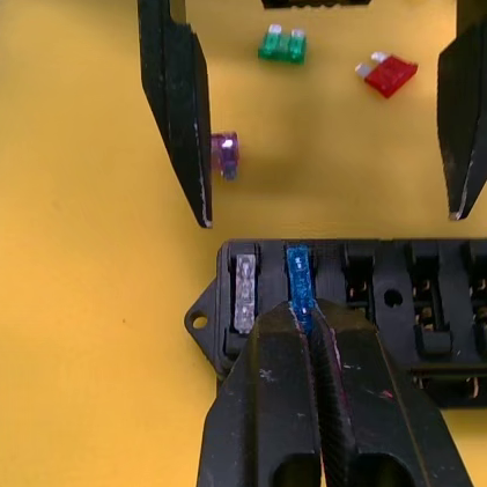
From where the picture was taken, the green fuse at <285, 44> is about 176 mm away.
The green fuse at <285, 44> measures 17 mm across.
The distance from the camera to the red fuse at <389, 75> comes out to 171 mm.
